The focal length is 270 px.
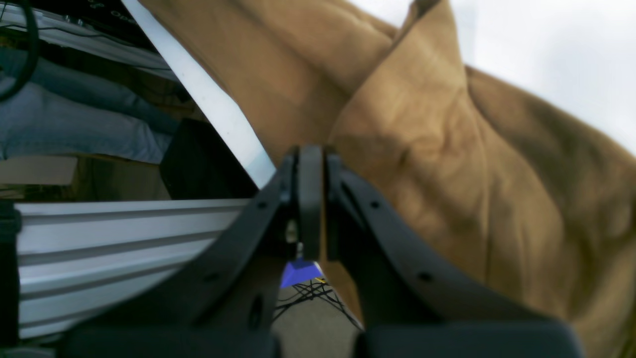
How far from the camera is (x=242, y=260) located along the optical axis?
63mm

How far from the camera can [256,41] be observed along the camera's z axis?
22.8 centimetres

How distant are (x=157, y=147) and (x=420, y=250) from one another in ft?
4.130

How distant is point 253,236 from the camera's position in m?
0.071

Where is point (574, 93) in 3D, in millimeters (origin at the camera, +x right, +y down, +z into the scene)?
(128, -43, 135)

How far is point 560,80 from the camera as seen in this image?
138mm

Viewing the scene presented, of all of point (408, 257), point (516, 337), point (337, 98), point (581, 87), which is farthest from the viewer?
point (337, 98)

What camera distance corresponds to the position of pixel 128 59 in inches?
37.99

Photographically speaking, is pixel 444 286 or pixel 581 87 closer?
pixel 444 286

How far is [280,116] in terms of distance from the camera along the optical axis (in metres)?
0.220

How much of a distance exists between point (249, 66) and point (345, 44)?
8.9cm

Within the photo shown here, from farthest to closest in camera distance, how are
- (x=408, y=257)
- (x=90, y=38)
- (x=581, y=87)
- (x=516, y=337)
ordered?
(x=90, y=38) → (x=581, y=87) → (x=408, y=257) → (x=516, y=337)

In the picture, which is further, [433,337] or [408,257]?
[408,257]

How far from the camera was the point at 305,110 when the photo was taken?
0.697ft

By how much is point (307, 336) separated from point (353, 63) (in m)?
1.233

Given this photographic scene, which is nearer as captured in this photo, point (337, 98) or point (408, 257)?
point (408, 257)

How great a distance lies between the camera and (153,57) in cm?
101.0

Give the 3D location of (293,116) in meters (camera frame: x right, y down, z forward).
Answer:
(-0.020, -0.050, 0.216)

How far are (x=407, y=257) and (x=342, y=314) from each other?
1.149 m

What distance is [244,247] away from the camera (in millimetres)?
67

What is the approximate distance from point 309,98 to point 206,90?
0.468 feet

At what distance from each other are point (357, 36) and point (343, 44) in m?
0.011

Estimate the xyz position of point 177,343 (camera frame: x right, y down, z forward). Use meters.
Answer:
(-0.021, 0.024, 0.040)
